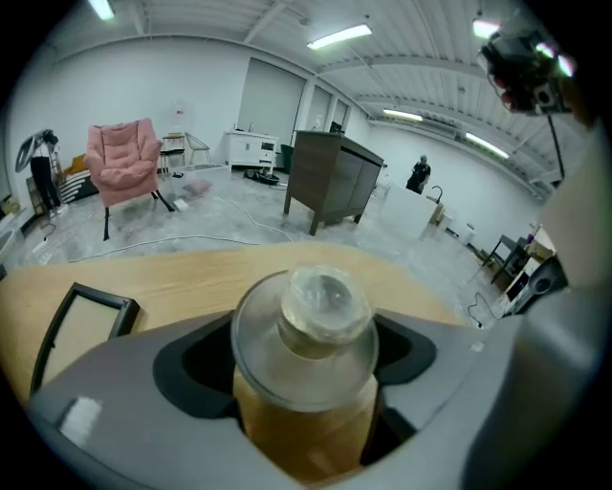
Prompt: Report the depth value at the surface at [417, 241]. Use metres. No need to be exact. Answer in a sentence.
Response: Its depth is about 1.8 m.

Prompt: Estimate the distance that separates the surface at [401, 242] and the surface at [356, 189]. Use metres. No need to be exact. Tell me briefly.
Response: Around 0.9 m, point to point.

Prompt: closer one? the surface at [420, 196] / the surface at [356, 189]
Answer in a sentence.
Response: The surface at [356, 189] is closer to the camera.

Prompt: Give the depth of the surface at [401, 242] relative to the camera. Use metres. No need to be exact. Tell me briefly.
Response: Around 1.6 m.

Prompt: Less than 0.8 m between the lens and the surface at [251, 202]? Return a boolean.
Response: False

